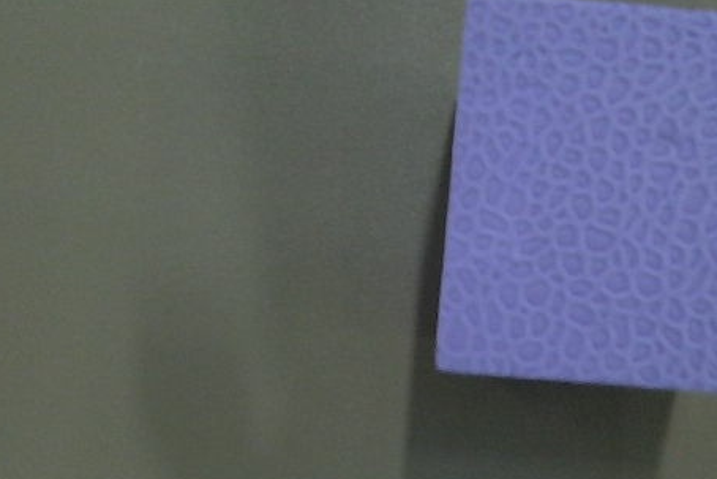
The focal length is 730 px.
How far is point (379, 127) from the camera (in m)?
0.175
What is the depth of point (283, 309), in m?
0.178
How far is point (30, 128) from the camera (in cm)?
17.4
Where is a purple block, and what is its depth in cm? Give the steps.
Pixel: (645, 147)
Edge pixels: (622, 385), (656, 7)
Span in pixels = sqrt((656 - 622)^2 + (385 - 7)^2) = 380 px
Real span: about 6.0 cm
Depth = focal length * real span / span in pixels = 730 * 6.0 / 380 = 11.5 cm
